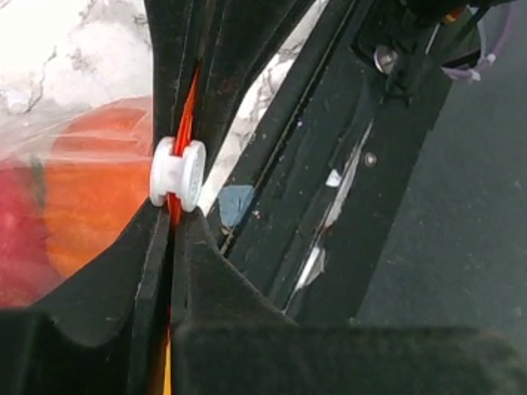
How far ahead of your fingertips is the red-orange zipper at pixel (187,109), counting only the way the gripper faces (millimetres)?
8 millimetres ahead.

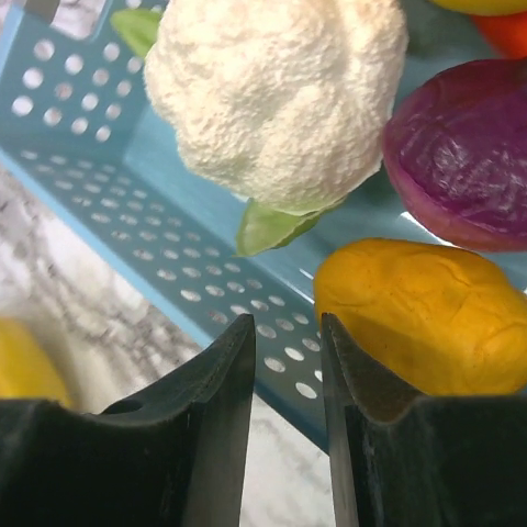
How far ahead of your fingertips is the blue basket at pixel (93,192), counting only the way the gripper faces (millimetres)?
86 millimetres ahead.

